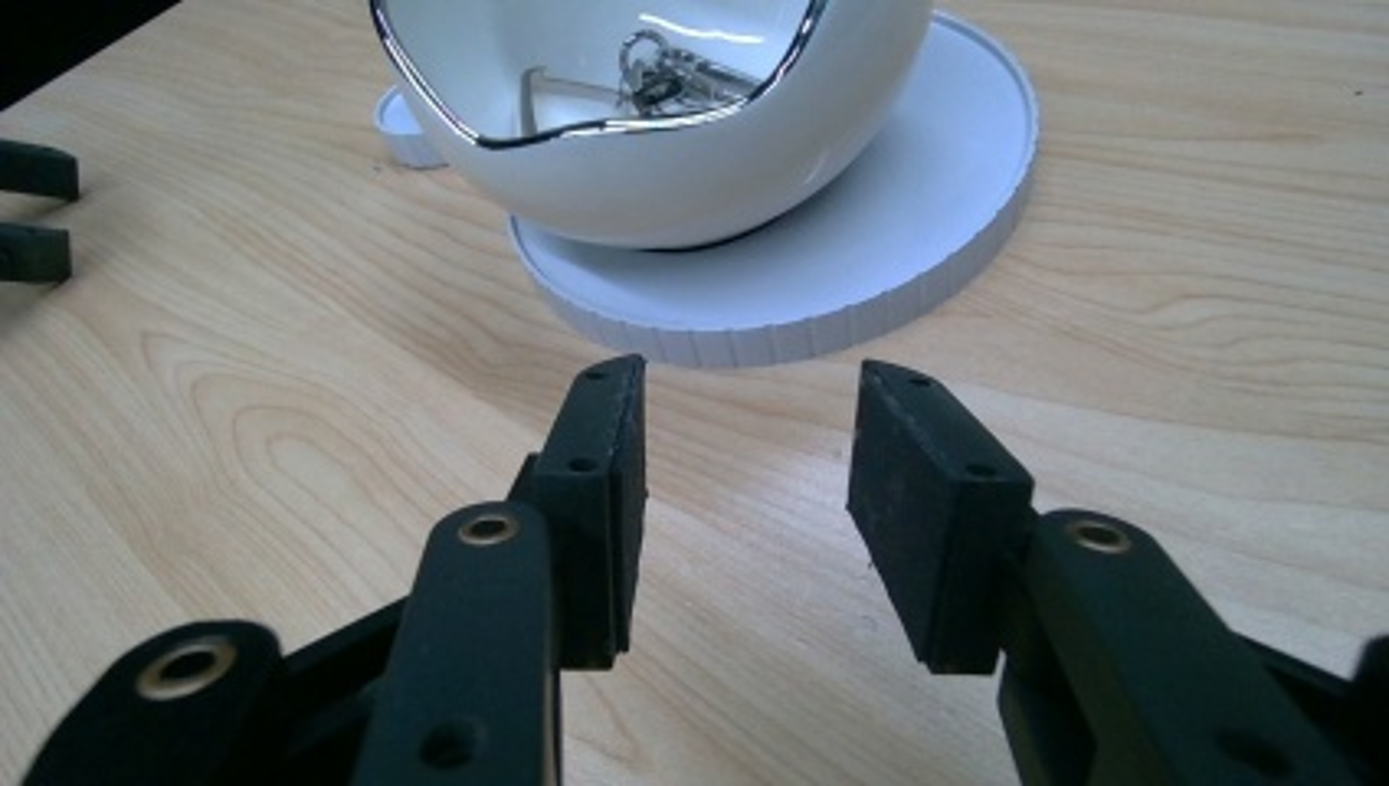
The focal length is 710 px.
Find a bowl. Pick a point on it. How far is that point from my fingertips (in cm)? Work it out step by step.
Where the fingertips would meet: at (749, 434), depth ≈ 11.2 cm
Bowl: at (650, 122), depth ≈ 14.2 cm
Ahead = object depth − fingertip depth = 14.2 − 11.2 = 3.0 cm
Right of the fingertips ≈ -1.7 cm
Down from the fingertips ≈ -6.1 cm
Straight-line distance = √(ahead² + right² + down²) = √(3.0² + (-1.7)² + (-6.1)²) = 7.0 cm
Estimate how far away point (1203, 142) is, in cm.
20.2
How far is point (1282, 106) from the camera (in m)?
0.203
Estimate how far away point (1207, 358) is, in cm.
16.3
